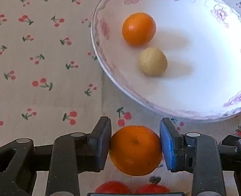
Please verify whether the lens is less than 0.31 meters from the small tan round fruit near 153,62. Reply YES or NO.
YES
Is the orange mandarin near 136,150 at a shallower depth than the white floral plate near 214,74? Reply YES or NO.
YES
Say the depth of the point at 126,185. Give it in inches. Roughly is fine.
8 inches
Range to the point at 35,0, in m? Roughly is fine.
0.27 meters
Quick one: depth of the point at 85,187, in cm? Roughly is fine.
19 centimeters
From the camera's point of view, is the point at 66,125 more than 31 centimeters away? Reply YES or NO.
NO
